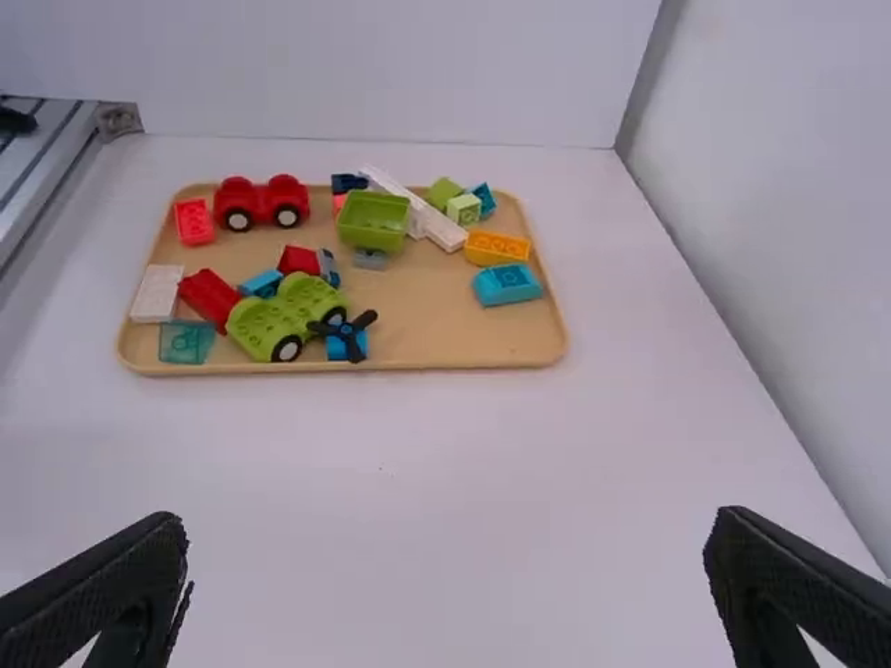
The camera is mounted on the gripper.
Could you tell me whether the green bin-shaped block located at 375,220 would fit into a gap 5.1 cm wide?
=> Nope
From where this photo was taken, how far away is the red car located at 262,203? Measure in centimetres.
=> 56 cm
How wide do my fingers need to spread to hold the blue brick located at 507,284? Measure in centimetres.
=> 4 cm
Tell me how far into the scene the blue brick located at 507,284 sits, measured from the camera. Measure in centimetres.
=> 52 cm
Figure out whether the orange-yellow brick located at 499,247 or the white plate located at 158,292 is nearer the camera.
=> The white plate
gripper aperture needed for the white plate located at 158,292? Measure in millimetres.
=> 35 mm
